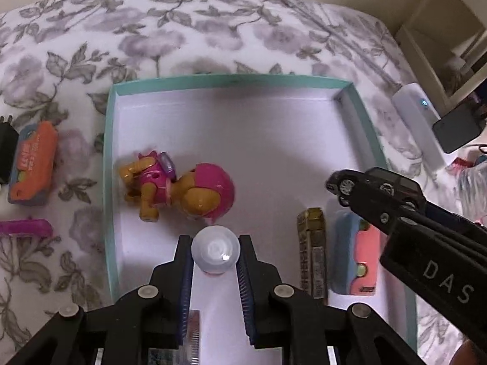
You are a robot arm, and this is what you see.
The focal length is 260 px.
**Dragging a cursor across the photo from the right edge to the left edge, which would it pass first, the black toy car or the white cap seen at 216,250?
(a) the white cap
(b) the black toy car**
b

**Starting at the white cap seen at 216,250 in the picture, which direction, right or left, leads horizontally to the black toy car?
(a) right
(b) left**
a

